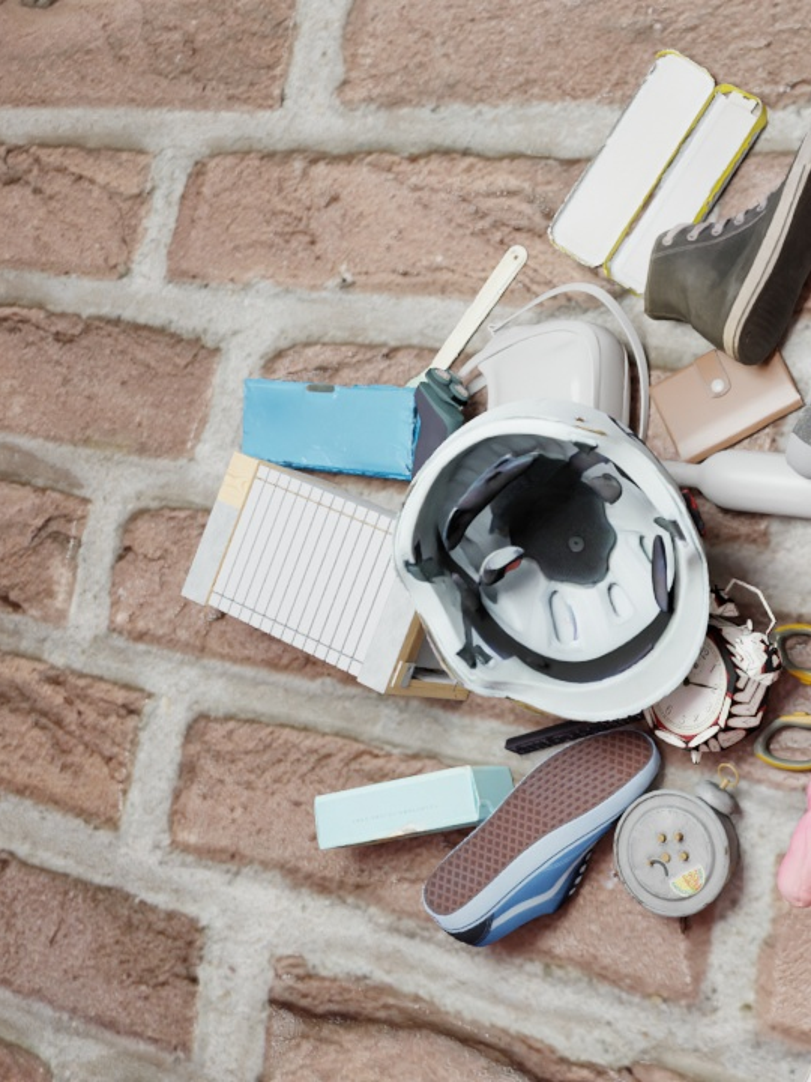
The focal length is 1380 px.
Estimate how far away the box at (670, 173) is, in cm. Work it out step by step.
Endpoints: (711, 74), (587, 267)
Actual size ≈ 21.2 cm
Size in the image = sqrt((711 - 587)^2 + (267 - 74)^2) = 229 px
Distance = focal length * actual size / size in the image = 1380 * 21.2 / 229 = 127.8 cm
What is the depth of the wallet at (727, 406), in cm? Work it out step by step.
Endpoints: (659, 424), (785, 361)
Actual size ≈ 12.5 cm
Size in the image = sqrt((785 - 659)^2 + (424 - 361)^2) = 141 px
Distance = focal length * actual size / size in the image = 1380 * 12.5 / 141 = 122.3 cm
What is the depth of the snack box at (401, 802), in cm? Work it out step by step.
Endpoints: (314, 819), (514, 787)
Actual size ≈ 18.5 cm
Size in the image = sqrt((514 - 314)^2 + (819 - 787)^2) = 203 px
Distance = focal length * actual size / size in the image = 1380 * 18.5 / 203 = 125.8 cm
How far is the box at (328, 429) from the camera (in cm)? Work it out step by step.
Endpoints: (242, 423), (415, 432)
Actual size ≈ 17.3 cm
Size in the image = sqrt((415 - 242)^2 + (432 - 423)^2) = 173 px
Distance = focal length * actual size / size in the image = 1380 * 17.3 / 173 = 138.0 cm
